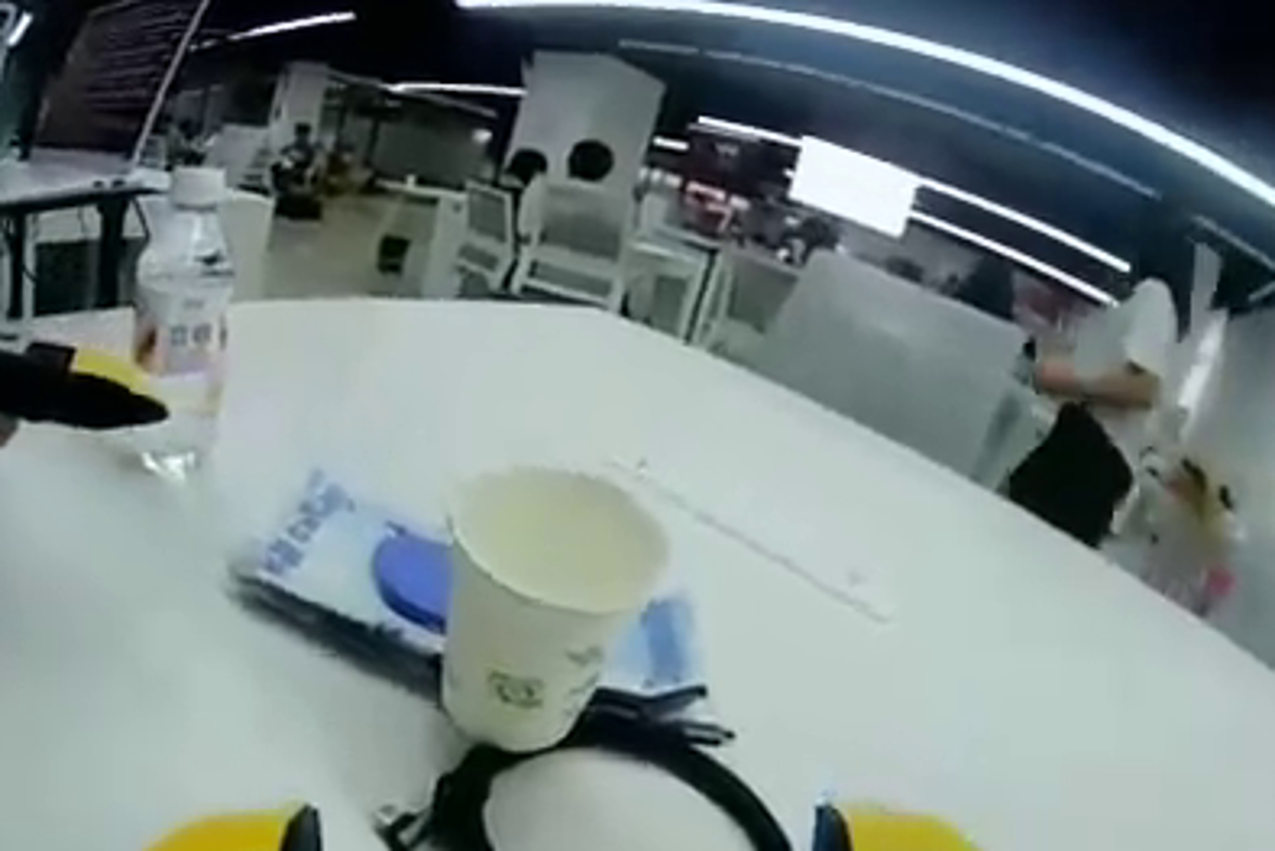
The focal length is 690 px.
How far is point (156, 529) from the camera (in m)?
0.319
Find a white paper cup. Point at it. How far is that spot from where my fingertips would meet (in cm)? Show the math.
Where the fingertips would meet: at (613, 798), depth ≈ 12.8 cm
White paper cup: at (561, 554), depth ≈ 23.5 cm
Forward = object depth - fingertip depth = 23.5 - 12.8 = 10.7 cm
Right of the fingertips ≈ -0.9 cm
Down from the fingertips ≈ -4.2 cm
Straight-line distance = √(forward² + right² + down²) = √(10.7² + (-0.9)² + (-4.2)²) = 11.5 cm
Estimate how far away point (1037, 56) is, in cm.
225.0
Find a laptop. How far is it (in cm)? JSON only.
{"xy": [127, 46], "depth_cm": 56.5}
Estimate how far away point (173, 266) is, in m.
0.308
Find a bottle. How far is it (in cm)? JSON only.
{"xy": [186, 270], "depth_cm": 31.2}
